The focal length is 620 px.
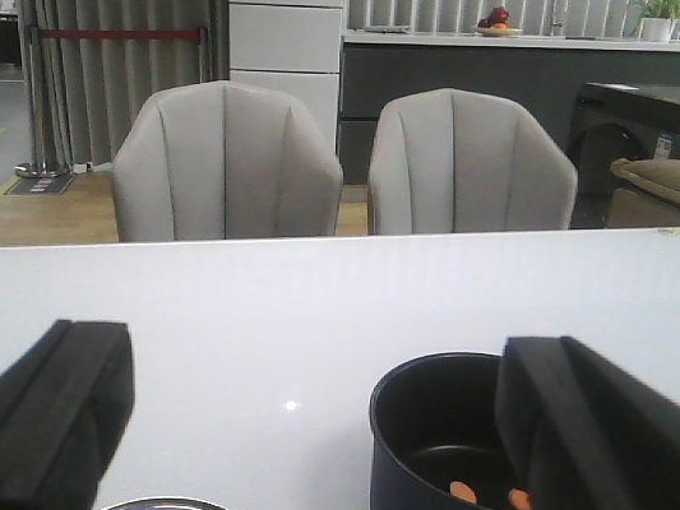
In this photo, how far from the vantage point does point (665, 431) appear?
0.08 m

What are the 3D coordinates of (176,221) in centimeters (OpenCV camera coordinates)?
(-36.6, -7.6, 138.8)

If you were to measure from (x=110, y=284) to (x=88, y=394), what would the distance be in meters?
0.75

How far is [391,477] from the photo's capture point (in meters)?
0.39

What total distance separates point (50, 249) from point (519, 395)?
89.4cm

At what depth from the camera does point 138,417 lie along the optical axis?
21.59 inches

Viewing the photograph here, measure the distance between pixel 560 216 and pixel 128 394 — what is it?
144.9 centimetres

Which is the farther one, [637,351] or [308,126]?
[308,126]

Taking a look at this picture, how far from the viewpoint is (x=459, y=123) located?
4.916ft

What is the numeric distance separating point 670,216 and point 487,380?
153.9cm

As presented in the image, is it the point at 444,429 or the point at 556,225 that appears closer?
the point at 444,429

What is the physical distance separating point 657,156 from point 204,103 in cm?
153.0

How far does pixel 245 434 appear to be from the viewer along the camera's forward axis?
1.752ft

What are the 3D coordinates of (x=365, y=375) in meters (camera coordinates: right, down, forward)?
(0.025, 0.119, 0.628)

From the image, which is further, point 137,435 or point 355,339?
point 355,339

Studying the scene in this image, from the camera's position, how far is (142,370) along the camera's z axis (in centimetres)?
61.6

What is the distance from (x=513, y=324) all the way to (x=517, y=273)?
15.8cm

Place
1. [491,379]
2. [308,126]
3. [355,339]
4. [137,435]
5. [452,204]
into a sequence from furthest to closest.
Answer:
[452,204]
[308,126]
[355,339]
[137,435]
[491,379]

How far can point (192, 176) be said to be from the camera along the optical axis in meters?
1.38

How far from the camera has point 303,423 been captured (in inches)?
21.66

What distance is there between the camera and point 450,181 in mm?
1505

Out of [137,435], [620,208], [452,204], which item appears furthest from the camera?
[620,208]

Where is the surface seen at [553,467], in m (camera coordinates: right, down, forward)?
(0.029, 0.029, 0.089)
